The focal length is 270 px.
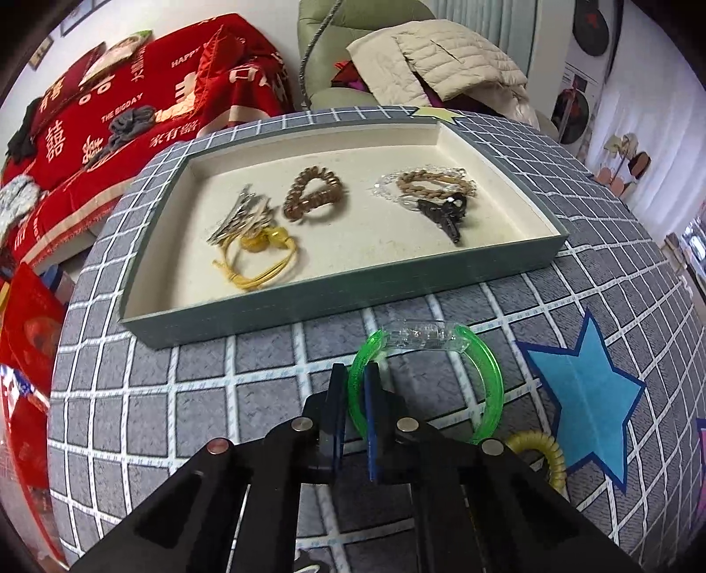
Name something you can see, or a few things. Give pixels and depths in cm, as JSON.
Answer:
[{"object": "tray", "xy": [309, 304], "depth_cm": 13.4}]

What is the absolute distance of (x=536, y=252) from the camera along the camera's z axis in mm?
149

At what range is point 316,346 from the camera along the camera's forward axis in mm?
139

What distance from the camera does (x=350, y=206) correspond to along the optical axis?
0.656 feet

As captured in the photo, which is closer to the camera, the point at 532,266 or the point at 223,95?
the point at 532,266

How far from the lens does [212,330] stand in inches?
5.17

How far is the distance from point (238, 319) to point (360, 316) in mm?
65

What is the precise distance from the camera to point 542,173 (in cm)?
26.9

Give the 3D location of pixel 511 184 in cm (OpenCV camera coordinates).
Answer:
(13.3, -10.0, 19.0)

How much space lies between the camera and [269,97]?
644mm

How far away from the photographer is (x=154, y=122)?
30.98 inches

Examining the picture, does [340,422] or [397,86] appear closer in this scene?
[340,422]

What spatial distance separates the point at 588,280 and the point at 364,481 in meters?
0.226

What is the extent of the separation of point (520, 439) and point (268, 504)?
0.377 feet

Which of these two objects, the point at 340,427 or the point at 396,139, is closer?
the point at 340,427

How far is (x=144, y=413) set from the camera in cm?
11.1

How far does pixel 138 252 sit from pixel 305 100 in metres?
0.776

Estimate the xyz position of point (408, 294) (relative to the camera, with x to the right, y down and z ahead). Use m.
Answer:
(0.029, -0.004, 0.149)
